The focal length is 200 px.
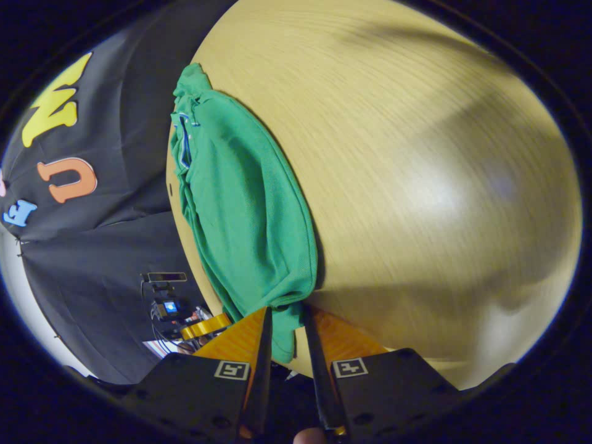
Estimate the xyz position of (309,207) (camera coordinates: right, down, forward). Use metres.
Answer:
(0.008, -0.010, 0.115)

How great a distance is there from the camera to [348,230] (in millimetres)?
99

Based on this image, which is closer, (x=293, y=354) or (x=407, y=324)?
(x=407, y=324)

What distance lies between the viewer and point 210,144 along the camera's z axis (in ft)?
0.59

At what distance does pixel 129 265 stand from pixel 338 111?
1231 mm

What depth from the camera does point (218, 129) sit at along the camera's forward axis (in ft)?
0.49

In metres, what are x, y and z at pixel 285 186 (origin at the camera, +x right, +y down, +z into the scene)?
(-0.007, -0.025, 0.121)

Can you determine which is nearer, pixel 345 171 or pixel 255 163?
pixel 345 171

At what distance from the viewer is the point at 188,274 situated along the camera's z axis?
0.98 m

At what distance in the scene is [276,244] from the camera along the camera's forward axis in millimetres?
141

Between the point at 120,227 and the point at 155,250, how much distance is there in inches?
9.74

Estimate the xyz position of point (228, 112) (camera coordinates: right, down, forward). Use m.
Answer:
(-0.058, -0.111, 0.144)

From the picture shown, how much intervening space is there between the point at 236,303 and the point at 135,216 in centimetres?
89.5

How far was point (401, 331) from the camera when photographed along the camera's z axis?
85mm

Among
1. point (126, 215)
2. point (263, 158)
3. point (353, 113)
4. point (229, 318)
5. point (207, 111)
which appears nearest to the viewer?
point (353, 113)

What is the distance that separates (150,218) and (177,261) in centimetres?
34.1

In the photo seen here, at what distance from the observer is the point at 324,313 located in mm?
126

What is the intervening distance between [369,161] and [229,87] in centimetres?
17.1

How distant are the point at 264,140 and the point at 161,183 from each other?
878 mm

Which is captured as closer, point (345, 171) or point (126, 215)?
point (345, 171)

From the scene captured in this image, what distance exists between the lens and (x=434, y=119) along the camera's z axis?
5.0cm

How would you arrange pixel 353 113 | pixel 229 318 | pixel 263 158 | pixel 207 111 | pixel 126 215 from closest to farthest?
pixel 353 113
pixel 263 158
pixel 207 111
pixel 229 318
pixel 126 215

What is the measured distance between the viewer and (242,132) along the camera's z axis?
0.14m
